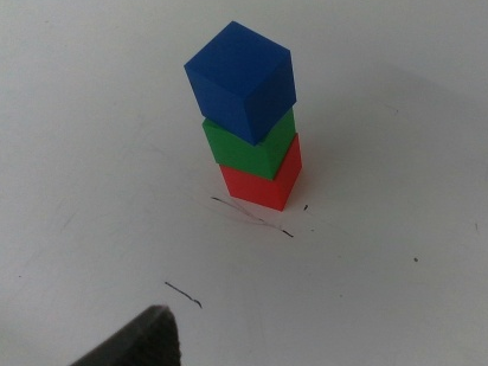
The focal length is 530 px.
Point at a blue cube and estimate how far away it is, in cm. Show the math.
Position in the image: (239, 75)
Edges: (206, 46), (282, 116)
Span in the image = √((282 - 206)² + (116 - 46)²) = 103 px
Actual span ≈ 6.8 cm
Distance = focal length × actual span / span in the image = 530 × 6.8 / 103 = 35.0 cm
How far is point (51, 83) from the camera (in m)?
0.570
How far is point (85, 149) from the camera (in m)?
0.519
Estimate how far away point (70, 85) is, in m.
0.566
